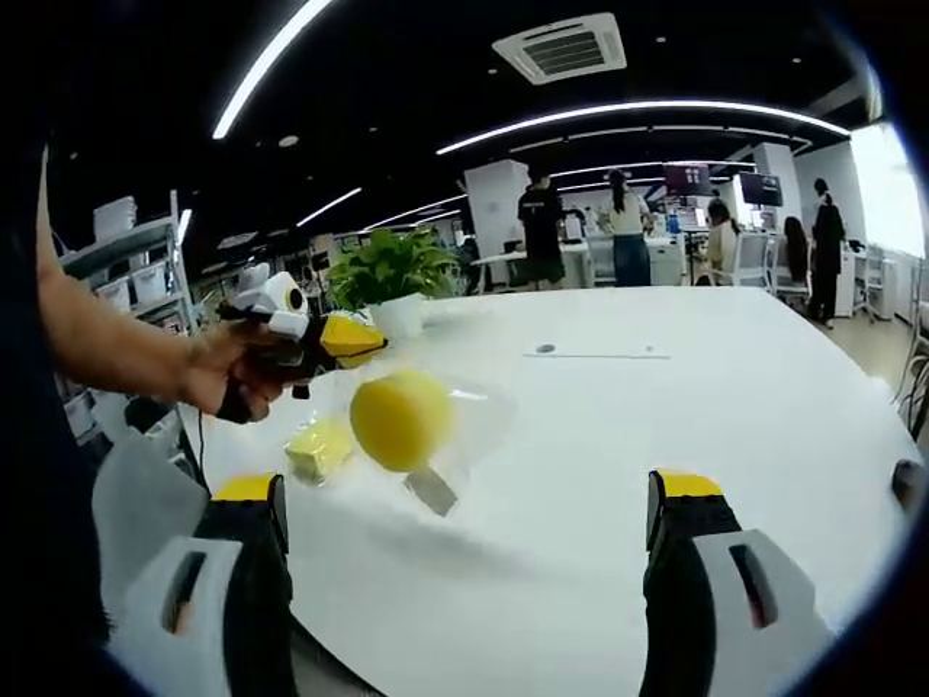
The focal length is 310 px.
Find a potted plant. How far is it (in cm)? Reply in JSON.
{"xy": [385, 265], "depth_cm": 74.0}
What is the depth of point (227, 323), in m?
0.223
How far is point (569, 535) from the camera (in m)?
0.215
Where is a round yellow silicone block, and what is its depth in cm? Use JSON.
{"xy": [401, 410], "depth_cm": 18.8}
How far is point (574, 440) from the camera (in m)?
0.335
